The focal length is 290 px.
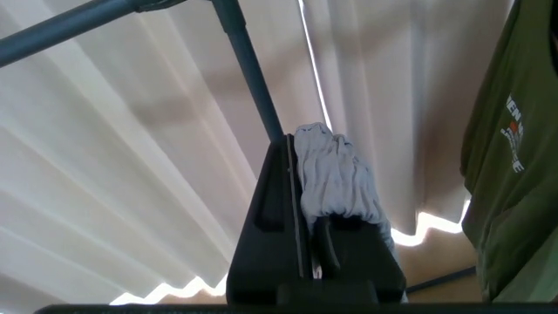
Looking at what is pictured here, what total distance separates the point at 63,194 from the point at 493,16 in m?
0.99

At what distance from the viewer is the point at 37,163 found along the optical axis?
60.6 centimetres

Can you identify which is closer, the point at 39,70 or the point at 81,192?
the point at 39,70

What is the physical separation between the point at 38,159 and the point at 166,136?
0.914ft

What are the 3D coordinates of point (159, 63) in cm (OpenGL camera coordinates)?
(-20.9, 16.9, -49.6)

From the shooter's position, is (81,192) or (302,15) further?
(81,192)

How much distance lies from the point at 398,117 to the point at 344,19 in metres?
0.27

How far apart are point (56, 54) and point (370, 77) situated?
55.8 centimetres

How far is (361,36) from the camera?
49.7 cm

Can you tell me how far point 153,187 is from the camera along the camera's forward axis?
2.314 ft

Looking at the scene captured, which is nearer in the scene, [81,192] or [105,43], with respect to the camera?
[105,43]

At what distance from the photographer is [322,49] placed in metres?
0.50

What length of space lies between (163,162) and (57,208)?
0.32m

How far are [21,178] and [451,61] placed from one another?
0.96 meters

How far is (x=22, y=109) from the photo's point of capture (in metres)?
0.52

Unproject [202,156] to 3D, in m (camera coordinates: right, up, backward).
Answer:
(-0.174, 0.005, -0.658)

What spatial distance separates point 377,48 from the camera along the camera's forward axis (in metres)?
0.52

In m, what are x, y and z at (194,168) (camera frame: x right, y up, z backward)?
(-0.199, -0.024, -0.680)

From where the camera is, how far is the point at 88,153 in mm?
609

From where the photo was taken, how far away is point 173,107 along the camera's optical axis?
560 mm

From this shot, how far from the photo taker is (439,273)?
3.334ft
